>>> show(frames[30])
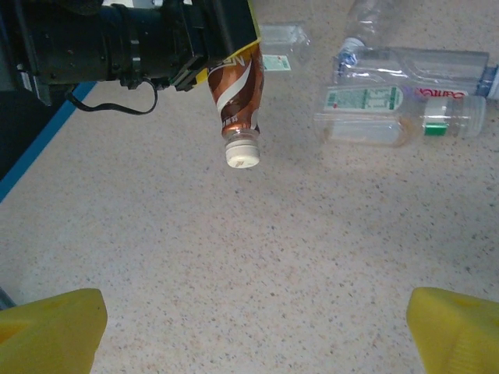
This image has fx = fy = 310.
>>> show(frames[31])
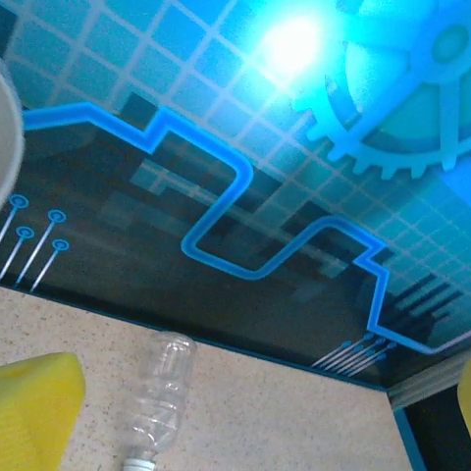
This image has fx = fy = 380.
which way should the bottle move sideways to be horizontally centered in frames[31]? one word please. right
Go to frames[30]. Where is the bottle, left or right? right
